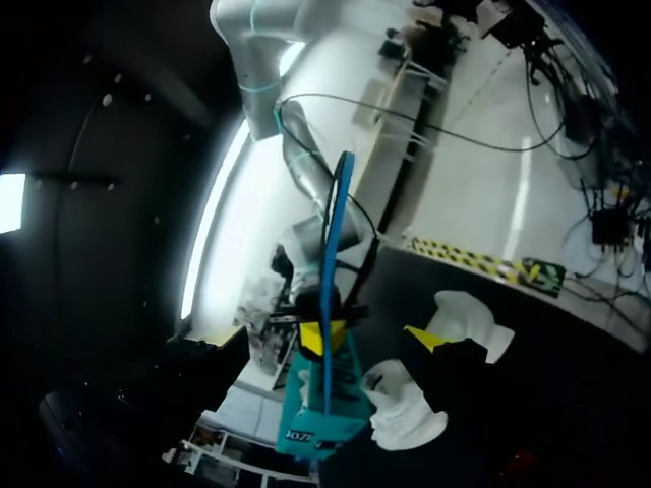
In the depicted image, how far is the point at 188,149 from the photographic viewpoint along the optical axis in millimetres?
2443

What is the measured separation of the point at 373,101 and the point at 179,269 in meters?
4.279

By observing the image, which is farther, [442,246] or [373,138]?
[373,138]

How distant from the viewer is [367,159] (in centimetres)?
246.6

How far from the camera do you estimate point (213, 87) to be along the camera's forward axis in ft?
7.168

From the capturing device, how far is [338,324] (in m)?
0.238

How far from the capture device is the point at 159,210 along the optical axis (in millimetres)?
2367

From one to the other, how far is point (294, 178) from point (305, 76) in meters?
3.570

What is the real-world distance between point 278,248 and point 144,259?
2113mm

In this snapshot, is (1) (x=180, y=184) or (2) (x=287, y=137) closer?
(2) (x=287, y=137)

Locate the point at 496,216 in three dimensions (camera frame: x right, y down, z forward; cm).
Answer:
(112.1, -22.1, 107.7)

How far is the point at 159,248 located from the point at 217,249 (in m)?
1.006

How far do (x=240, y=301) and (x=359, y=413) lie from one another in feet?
10.423

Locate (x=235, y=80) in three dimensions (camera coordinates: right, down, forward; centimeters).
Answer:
(-149.8, -277.8, 248.4)

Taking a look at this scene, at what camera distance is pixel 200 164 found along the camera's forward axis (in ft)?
8.626

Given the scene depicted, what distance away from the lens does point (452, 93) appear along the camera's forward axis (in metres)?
2.050

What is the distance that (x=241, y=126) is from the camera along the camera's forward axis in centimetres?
242.2

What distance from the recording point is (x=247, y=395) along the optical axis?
8.545 ft

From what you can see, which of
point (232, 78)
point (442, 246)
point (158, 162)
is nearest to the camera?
point (442, 246)

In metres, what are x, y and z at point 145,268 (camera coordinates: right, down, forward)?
(-2.743, 0.295, 2.404)

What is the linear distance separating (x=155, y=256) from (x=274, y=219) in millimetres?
2039

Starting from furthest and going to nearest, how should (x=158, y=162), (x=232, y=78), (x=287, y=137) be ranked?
(x=232, y=78) → (x=158, y=162) → (x=287, y=137)

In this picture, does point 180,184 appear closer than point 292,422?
No
